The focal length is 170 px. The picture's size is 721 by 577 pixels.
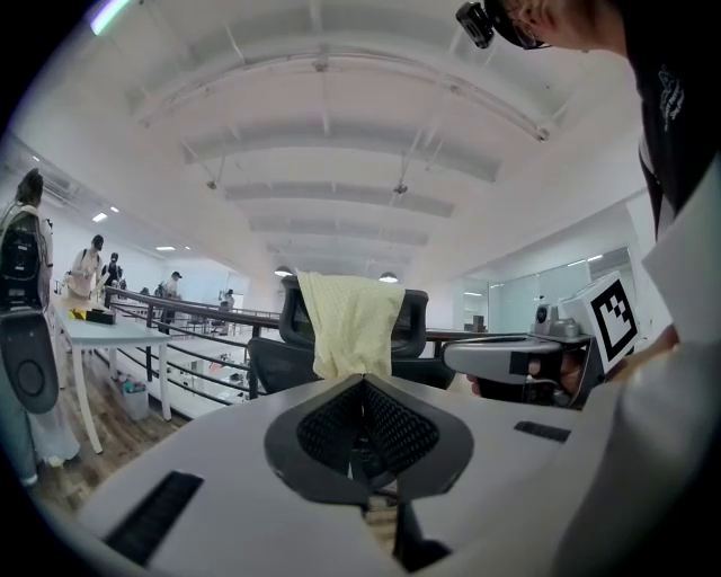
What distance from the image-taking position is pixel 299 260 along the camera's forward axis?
560.5 centimetres

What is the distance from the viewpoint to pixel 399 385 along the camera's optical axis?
0.092 metres

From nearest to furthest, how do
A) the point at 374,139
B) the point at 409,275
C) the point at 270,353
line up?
the point at 270,353 < the point at 374,139 < the point at 409,275

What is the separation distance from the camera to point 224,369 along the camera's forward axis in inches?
126.92

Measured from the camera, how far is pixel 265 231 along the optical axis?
4510 millimetres

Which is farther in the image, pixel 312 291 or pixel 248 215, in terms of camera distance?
pixel 248 215

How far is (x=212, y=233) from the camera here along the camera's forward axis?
3.189 metres

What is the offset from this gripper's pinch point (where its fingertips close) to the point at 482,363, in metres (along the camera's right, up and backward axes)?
(0.096, -0.012, -0.012)

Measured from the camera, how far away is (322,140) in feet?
6.831

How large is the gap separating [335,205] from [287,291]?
3.776 meters

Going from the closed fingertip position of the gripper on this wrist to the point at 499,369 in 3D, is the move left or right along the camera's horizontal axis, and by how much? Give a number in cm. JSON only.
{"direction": "right", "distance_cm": 10.7}

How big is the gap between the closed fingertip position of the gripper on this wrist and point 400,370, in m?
0.253

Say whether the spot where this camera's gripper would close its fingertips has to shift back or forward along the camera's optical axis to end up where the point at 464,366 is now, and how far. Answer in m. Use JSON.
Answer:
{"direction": "forward", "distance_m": 0.024}

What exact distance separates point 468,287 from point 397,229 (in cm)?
256.5

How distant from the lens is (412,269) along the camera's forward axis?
17.165ft

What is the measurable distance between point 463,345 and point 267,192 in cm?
437.4

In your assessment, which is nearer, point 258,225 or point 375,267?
point 258,225

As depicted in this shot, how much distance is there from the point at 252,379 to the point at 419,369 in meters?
1.374

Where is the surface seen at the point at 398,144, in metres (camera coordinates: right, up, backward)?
(0.544, 2.164, -2.084)

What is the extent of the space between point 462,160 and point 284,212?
3.976 meters

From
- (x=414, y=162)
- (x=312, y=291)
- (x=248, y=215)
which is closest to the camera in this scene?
(x=312, y=291)

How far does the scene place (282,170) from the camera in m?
2.664

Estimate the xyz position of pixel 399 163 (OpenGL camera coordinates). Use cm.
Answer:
(62.5, 208.9, -244.7)

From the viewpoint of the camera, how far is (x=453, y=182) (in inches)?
102.48

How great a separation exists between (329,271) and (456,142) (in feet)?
16.256

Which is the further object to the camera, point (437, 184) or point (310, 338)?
point (437, 184)

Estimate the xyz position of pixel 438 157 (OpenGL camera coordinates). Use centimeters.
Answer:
(121.3, 208.1, -216.5)
